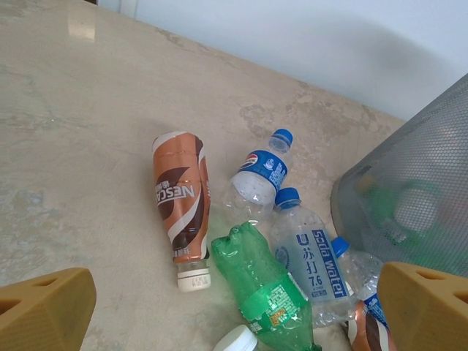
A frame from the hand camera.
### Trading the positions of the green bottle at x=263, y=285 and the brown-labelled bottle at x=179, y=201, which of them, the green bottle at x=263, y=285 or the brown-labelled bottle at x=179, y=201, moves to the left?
the green bottle

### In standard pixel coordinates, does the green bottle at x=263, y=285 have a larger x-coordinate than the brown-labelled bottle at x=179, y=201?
yes

